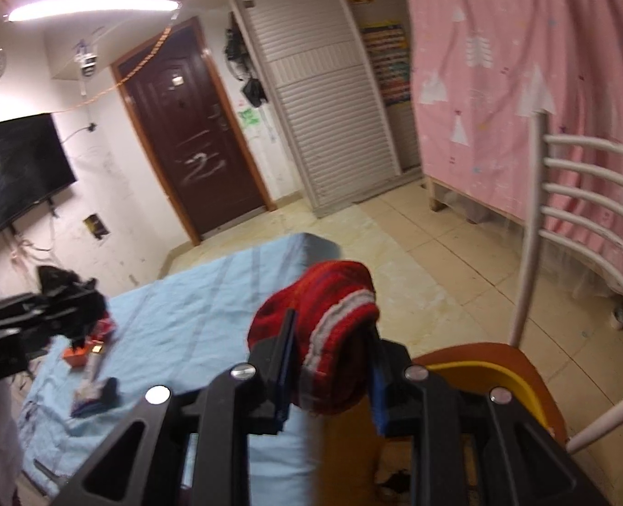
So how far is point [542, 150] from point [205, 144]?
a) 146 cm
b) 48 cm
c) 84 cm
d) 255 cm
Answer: d
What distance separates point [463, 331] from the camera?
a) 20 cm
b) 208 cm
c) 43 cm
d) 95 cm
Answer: d
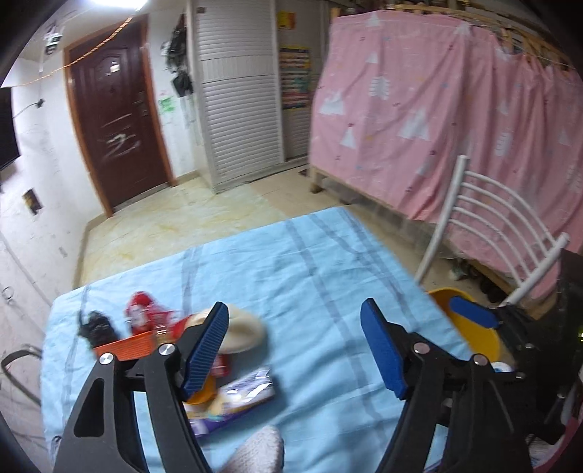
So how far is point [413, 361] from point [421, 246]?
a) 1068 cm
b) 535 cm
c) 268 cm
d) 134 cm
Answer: d
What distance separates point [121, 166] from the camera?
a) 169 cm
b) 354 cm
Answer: a
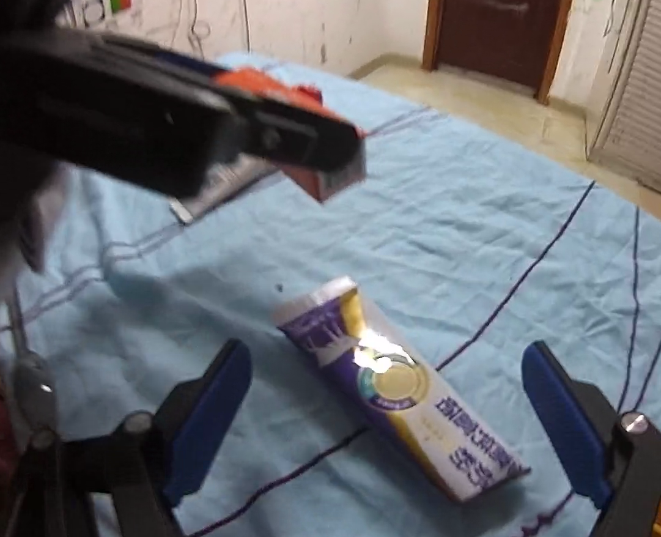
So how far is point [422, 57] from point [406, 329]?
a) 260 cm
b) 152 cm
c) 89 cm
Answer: a
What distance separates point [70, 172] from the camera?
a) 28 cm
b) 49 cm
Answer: a
